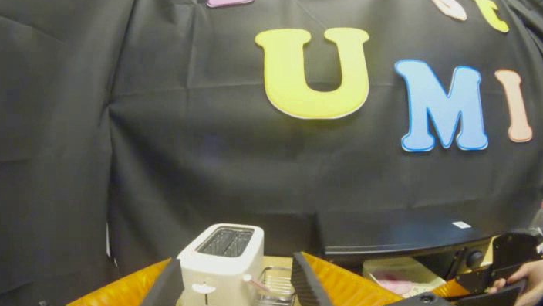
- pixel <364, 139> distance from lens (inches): 25.8
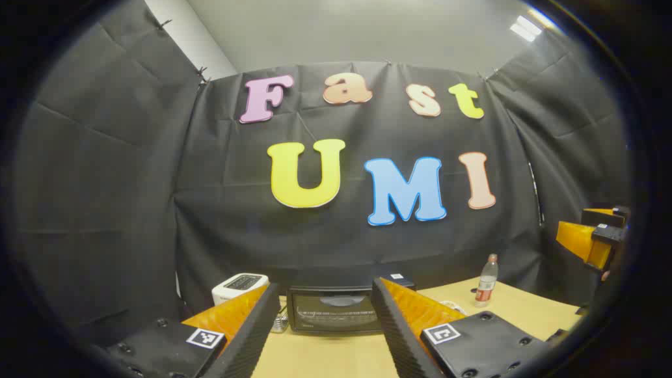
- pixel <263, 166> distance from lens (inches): 35.8
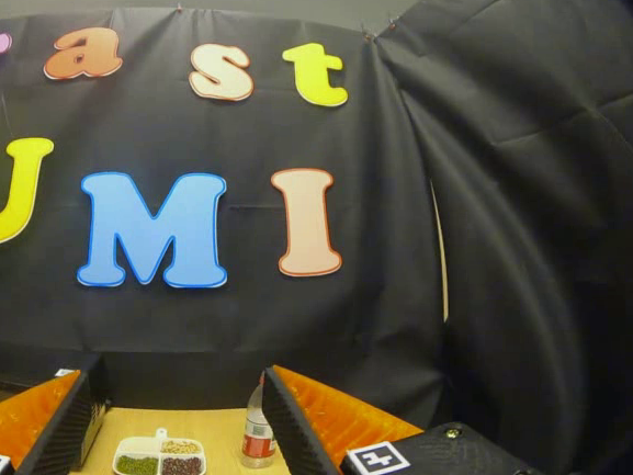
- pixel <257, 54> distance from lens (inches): 35.5
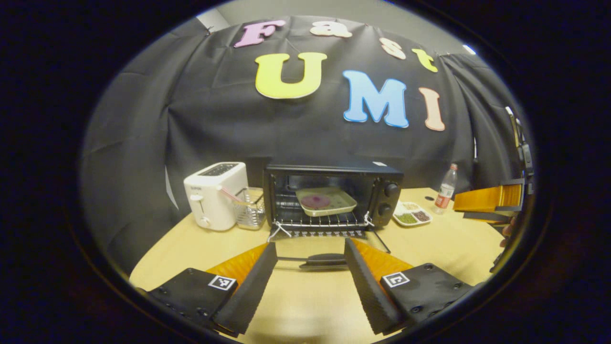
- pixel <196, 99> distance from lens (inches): 21.0
